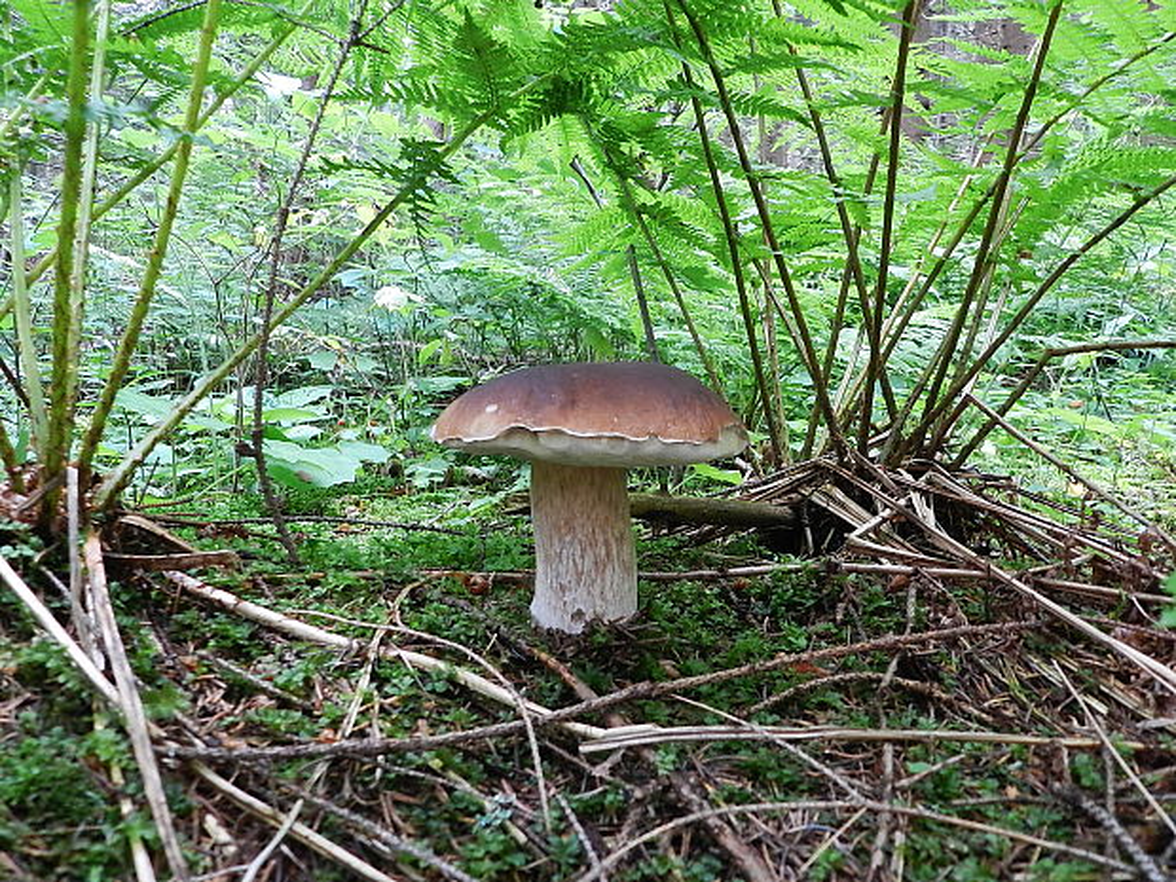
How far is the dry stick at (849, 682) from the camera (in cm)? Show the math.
Edge pixels: (741, 710), (991, 718)
Actual span ≈ 9.9 cm
Apparent span = √((991 - 741)² + (718 - 710)²) = 250 px
Focal length ≈ 760 px
Distance = focal length × actual span / apparent span = 760 × 9.9 / 250 = 30.1 cm
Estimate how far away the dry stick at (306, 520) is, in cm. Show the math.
Edge pixels: (147, 518), (462, 528)
Actual span ≈ 18.6 cm
Apparent span = √((462 - 147)² + (528 - 518)²) = 315 px
Distance = focal length × actual span / apparent span = 760 × 18.6 / 315 = 44.9 cm
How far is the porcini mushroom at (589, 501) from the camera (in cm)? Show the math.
Edge pixels: (497, 375), (631, 619)
Actual span ≈ 12.0 cm
Apparent span = √((631 - 497)² + (619 - 375)²) = 278 px
Distance = focal length × actual span / apparent span = 760 × 12.0 / 278 = 32.8 cm
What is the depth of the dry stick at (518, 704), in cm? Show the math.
Edge pixels: (442, 639), (551, 831)
Actual span ≈ 8.1 cm
Apparent span = √((551 - 442)² + (831 - 639)²) = 221 px
Distance = focal length × actual span / apparent span = 760 × 8.1 / 221 = 27.9 cm
